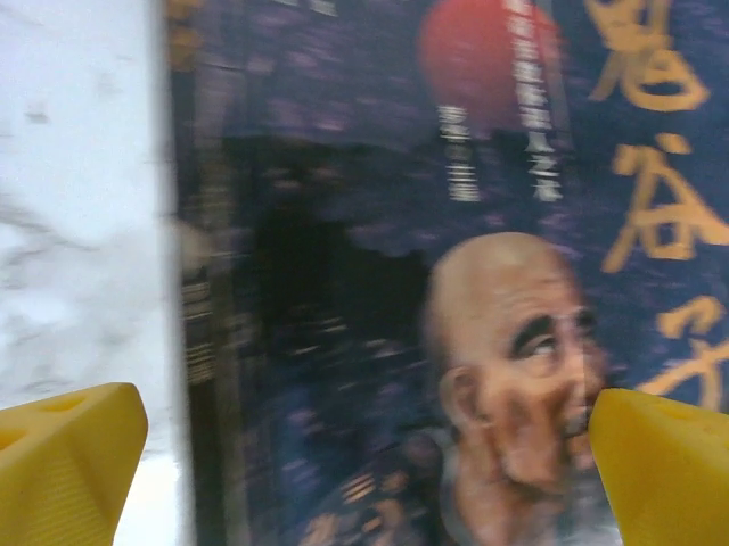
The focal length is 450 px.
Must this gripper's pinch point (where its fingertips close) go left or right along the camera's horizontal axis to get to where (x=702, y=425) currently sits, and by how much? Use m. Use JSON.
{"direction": "right", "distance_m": 0.056}

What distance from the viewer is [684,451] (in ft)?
0.223

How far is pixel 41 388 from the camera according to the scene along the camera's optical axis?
189 millimetres

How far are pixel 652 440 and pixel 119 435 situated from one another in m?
0.097

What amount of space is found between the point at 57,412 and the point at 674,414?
0.108 m

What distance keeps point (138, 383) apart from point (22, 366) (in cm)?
5.2

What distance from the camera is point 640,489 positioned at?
7.9 centimetres

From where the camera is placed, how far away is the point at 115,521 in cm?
8.6

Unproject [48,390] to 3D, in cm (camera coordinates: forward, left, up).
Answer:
(19.1, 13.6, -5.2)

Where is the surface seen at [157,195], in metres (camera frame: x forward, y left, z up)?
(0.237, 0.109, 0.041)

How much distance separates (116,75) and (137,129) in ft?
0.088

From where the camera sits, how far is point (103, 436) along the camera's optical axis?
0.081m

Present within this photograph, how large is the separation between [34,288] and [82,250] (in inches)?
1.01

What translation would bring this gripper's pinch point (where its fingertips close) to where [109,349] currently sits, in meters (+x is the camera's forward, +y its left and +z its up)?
(0.117, 0.123, -0.008)

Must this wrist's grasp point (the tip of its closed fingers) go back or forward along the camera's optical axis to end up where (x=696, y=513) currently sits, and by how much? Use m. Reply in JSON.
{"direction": "back", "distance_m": 0.029}

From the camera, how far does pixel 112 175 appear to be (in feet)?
0.715

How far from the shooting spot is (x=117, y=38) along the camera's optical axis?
0.223 meters

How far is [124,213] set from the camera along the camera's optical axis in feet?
0.729

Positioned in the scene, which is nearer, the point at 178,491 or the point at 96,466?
the point at 96,466

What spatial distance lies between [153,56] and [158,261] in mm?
111

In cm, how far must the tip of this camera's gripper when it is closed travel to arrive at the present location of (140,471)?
18.3

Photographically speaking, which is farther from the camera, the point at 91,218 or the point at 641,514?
the point at 91,218

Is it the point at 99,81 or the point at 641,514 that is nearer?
the point at 641,514

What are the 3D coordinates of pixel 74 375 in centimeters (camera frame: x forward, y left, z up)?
(20.0, 13.0, -4.8)

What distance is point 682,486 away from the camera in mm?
69
